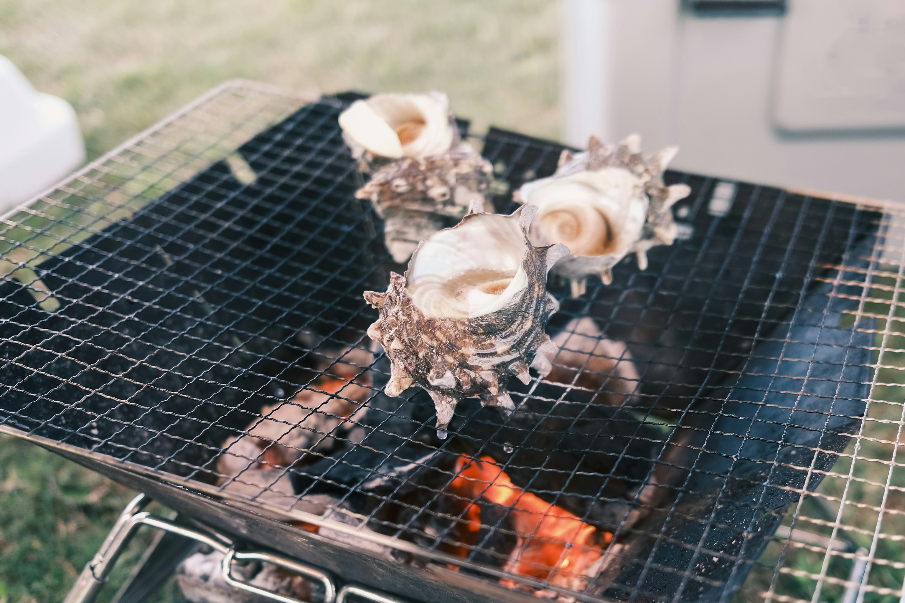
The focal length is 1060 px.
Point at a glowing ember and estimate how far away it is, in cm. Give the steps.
Pixel: (532, 527)
Endpoints: (456, 471), (588, 569)
Apparent size = √((588 - 456)² + (569 - 471)²) = 164 px
Physical size ≈ 7.7 cm
Distance from the camera = focal length × physical size / apparent size = 1060 × 7.7 / 164 = 49.8 cm
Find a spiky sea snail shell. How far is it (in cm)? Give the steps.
Pixel: (469, 314)
Endpoints: (398, 395), (532, 207)
Apparent size = √((532 - 398)² + (395 - 207)²) = 231 px
Physical size ≈ 9.2 cm
Distance from the camera = focal length × physical size / apparent size = 1060 × 9.2 / 231 = 42.2 cm
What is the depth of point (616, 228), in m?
0.491
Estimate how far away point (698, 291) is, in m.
0.543
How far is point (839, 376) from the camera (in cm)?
47.2
